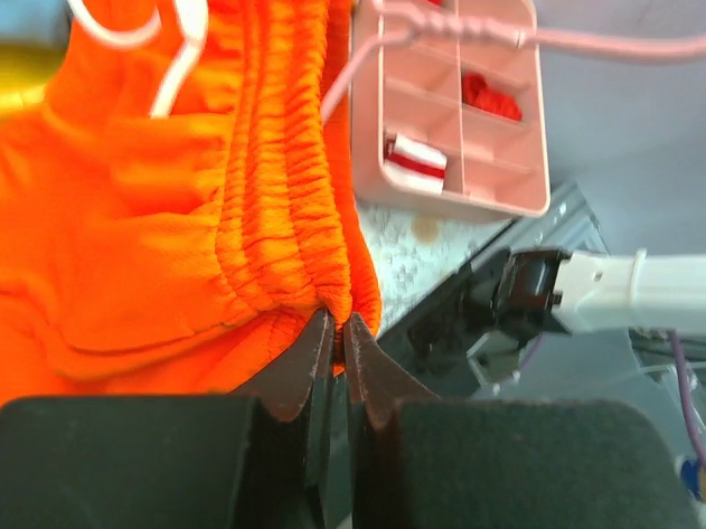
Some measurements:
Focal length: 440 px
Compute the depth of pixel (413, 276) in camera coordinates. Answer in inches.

20.7 inches

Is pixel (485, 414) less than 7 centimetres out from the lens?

yes

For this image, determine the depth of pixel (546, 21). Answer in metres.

0.581 metres

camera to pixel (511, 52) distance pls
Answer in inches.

22.7 inches

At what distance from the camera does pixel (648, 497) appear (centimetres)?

3.0 centimetres

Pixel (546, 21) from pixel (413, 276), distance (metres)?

0.386 metres

